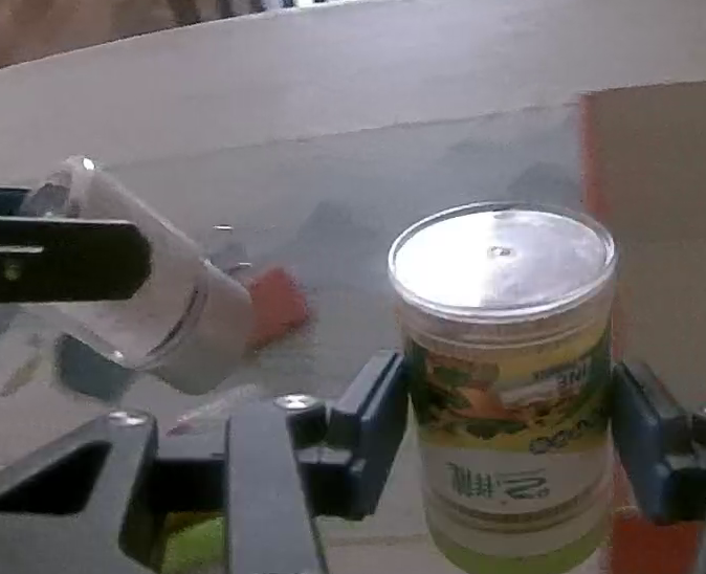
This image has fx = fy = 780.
Prompt: I wonder if the point at (413, 552) is further away from the camera than the point at (96, 100). Answer yes or no.
Response: No.

Prompt: What's the depth to the point at (697, 438)?
Response: ~9.6cm.

Prompt: Is the point at (632, 240) more in the foreground than the point at (614, 116)? Answer yes or no.
Response: No.

